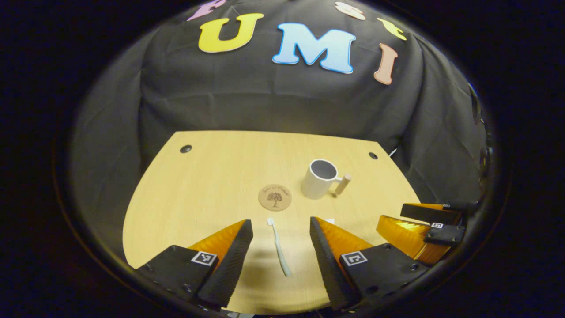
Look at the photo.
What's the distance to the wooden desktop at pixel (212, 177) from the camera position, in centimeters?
37.5 cm.
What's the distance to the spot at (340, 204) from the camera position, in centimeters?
35.2 cm.
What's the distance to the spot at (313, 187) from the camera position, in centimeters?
32.6 cm.
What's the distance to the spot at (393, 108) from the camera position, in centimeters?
49.7 cm.
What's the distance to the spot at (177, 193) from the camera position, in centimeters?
31.1 cm.
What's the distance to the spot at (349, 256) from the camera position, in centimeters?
6.2 cm.
